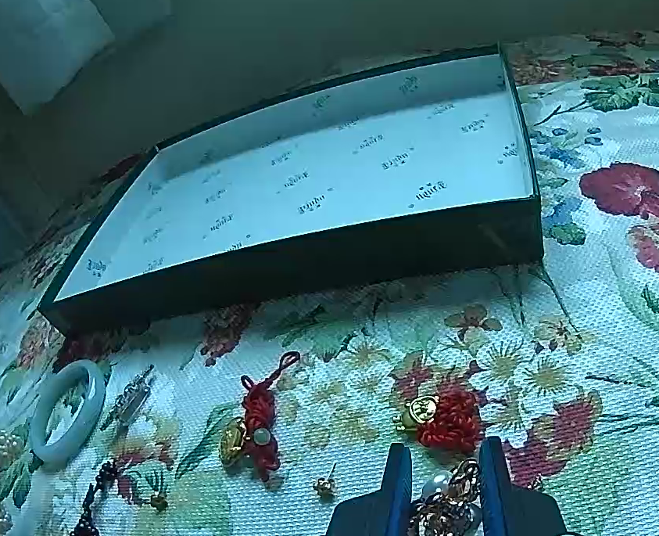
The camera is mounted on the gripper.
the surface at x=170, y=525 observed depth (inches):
6.9
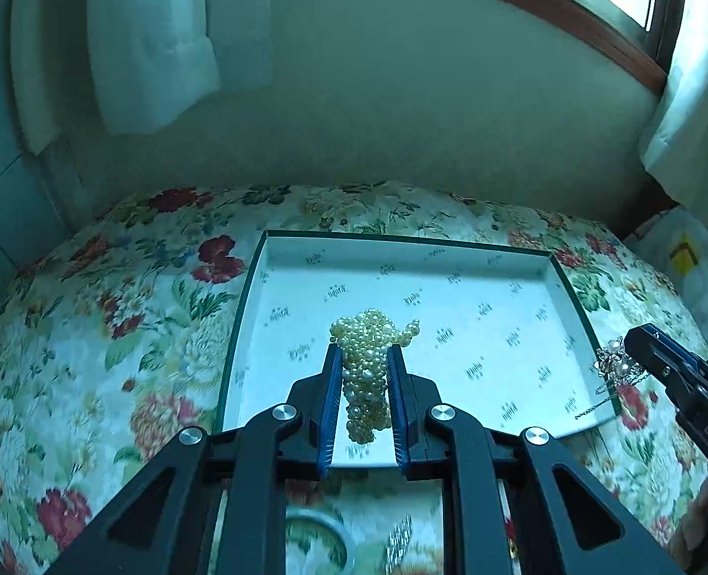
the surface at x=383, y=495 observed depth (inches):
7.0
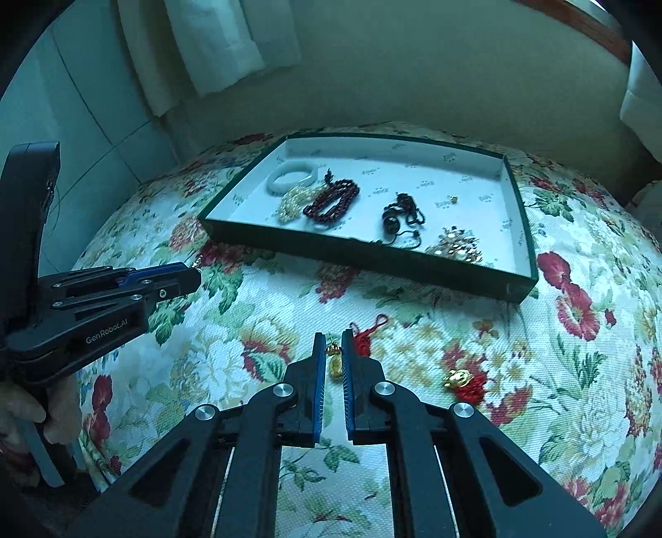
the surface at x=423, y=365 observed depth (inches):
6.3
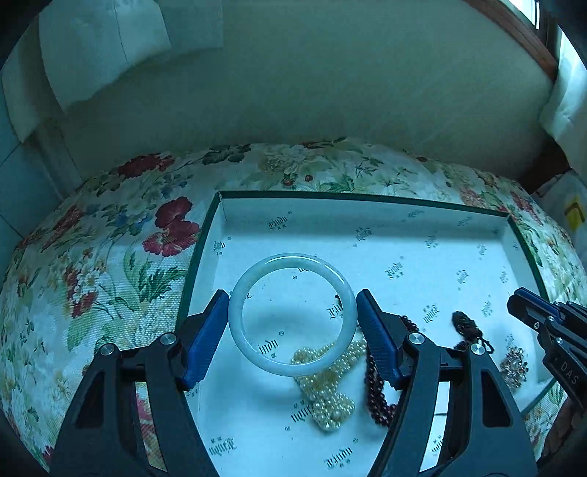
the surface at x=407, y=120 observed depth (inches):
13.8
